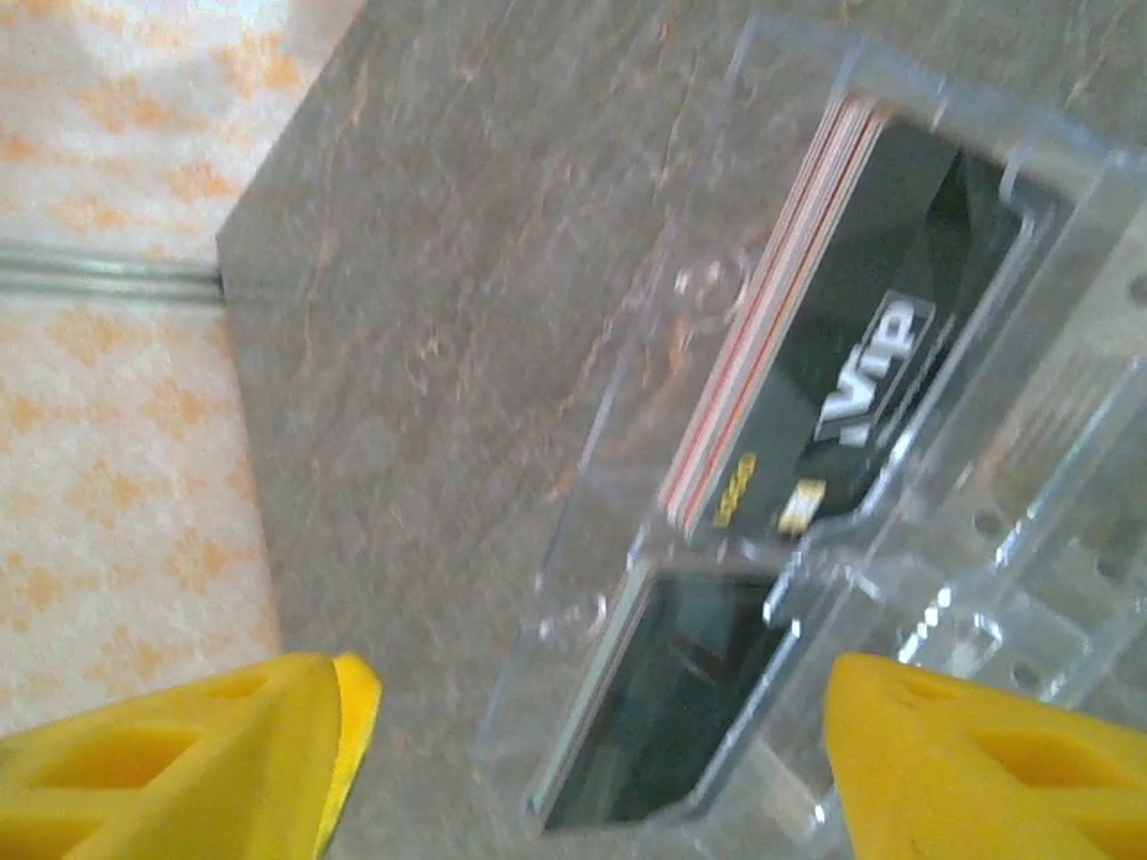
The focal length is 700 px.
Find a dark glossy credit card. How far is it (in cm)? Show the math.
Position in the image: (893, 237)
Edges: (758, 537), (940, 136)
Apparent size = √((940 − 758)² + (537 − 136)²) = 440 px
Real size ≈ 8.4 cm
Distance = focal length × real size ÷ apparent size = 700 × 8.4 ÷ 440 = 13.4 cm
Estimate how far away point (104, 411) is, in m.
0.601
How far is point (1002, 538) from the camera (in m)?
0.189
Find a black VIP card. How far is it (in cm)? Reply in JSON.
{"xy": [683, 654], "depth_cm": 16.4}
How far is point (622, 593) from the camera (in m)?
0.158
